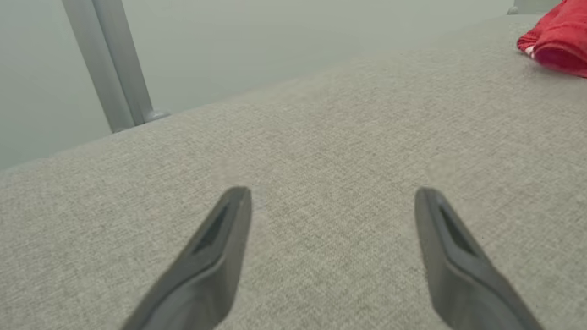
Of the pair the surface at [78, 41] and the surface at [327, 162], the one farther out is the surface at [78, 41].
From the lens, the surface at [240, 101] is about 332 mm away.
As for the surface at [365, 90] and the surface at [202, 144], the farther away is the surface at [365, 90].
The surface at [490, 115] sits 246 mm from the camera.
